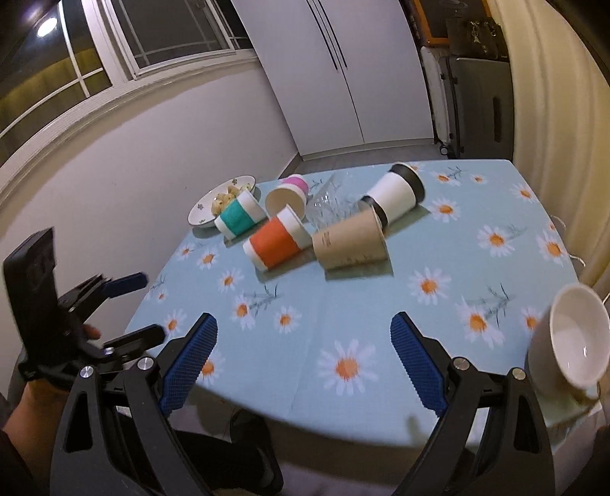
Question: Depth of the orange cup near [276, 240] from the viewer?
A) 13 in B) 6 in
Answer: A

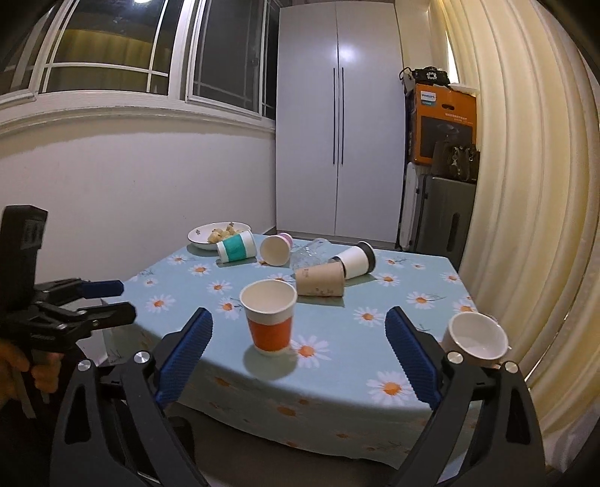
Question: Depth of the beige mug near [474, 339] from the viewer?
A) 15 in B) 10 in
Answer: B

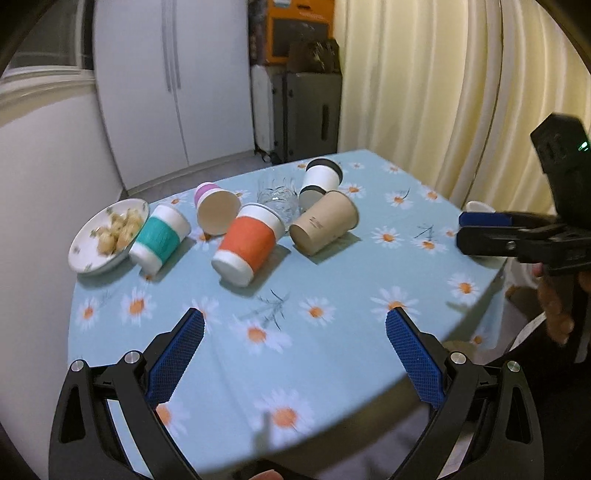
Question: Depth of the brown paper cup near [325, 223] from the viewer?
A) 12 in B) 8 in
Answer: A

